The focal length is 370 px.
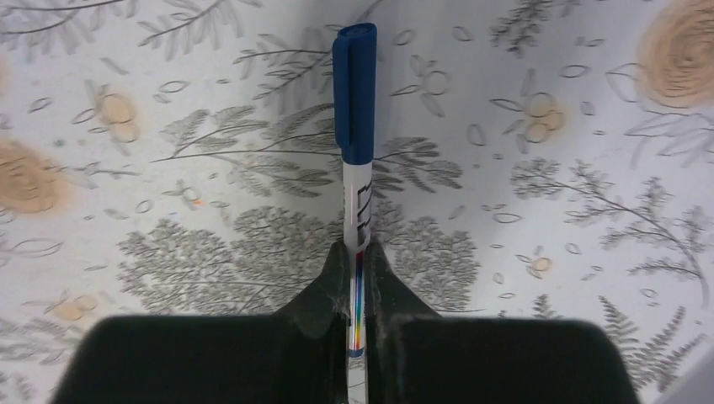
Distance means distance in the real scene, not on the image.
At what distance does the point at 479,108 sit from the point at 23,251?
18.7 cm

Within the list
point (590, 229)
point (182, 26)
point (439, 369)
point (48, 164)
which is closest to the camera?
point (439, 369)

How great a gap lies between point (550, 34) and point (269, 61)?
8.8cm

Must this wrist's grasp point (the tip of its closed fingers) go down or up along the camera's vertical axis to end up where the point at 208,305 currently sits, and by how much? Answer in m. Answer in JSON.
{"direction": "down", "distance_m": 0.027}

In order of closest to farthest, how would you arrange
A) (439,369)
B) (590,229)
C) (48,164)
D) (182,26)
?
(439,369) → (182,26) → (48,164) → (590,229)

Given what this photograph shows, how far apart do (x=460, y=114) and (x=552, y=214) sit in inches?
2.34

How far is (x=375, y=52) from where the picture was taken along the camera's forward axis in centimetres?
10.9

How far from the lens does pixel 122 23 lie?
0.11 meters

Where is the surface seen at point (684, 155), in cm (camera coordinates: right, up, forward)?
(12.1, 1.9, 13.5)

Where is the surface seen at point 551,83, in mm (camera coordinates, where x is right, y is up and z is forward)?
(63, 41, 120)

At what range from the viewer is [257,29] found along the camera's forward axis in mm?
109

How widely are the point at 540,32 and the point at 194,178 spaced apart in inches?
5.00

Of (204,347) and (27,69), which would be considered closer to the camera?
(204,347)

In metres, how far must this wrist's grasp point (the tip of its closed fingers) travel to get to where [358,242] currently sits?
0.01

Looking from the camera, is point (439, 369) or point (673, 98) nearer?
point (439, 369)

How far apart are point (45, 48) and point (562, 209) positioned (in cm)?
18.7

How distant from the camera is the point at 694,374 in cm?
20.4

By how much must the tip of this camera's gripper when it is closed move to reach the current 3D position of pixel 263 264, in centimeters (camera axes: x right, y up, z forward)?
(-4.0, -0.7, 0.5)

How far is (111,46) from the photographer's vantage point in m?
0.11

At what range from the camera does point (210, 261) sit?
153 mm

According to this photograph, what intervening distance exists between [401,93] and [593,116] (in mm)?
69

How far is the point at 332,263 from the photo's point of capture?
0.12m

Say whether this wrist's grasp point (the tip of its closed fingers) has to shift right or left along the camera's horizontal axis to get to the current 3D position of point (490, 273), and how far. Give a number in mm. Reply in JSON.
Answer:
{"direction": "right", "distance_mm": 58}

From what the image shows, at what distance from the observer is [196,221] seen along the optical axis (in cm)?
14.3

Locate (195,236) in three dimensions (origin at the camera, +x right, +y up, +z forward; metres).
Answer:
(-0.066, -0.012, 0.146)

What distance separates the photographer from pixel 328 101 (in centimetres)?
12.1
